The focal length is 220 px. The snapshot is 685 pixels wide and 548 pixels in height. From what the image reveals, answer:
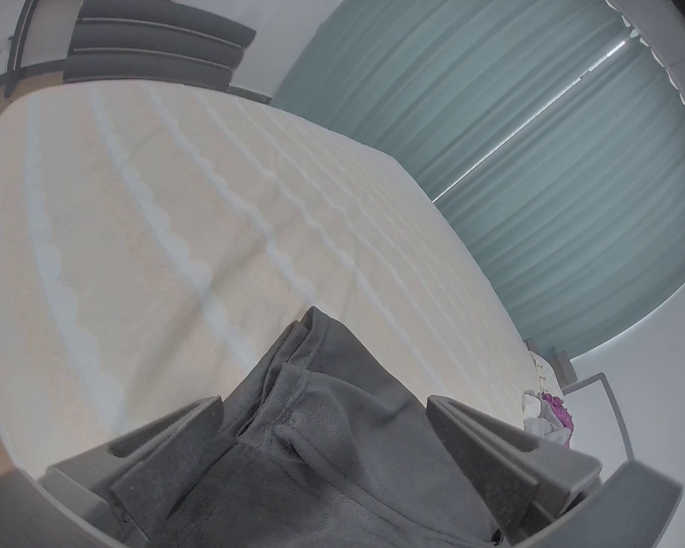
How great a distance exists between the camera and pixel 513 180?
117.3 cm

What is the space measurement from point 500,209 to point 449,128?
61.3 centimetres

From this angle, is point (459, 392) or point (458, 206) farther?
point (458, 206)

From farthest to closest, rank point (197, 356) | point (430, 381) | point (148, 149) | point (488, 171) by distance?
point (488, 171), point (430, 381), point (148, 149), point (197, 356)

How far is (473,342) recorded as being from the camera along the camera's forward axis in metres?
0.415

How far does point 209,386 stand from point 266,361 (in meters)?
0.039

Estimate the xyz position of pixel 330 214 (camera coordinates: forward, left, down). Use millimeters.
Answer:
(293, 15, -79)

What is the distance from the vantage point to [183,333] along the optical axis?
0.339 ft

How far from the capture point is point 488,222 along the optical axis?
4.370 ft

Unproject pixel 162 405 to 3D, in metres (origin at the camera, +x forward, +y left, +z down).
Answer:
(0.076, 0.087, 0.062)

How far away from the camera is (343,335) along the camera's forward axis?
6.79 inches

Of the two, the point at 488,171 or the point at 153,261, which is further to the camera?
the point at 488,171

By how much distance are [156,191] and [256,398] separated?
17.0cm

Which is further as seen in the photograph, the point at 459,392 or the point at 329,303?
the point at 459,392

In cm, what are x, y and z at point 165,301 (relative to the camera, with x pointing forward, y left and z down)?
(10.4, 10.1, 1.4)

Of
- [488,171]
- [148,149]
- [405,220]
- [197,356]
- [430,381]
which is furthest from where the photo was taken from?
[488,171]

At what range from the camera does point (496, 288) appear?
1.425m

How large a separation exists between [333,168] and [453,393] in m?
0.425

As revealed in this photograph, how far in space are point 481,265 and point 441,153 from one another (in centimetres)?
80.0

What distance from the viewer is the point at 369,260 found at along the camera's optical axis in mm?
293

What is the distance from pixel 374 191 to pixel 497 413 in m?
0.535

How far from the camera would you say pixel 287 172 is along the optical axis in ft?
0.946

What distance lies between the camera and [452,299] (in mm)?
451
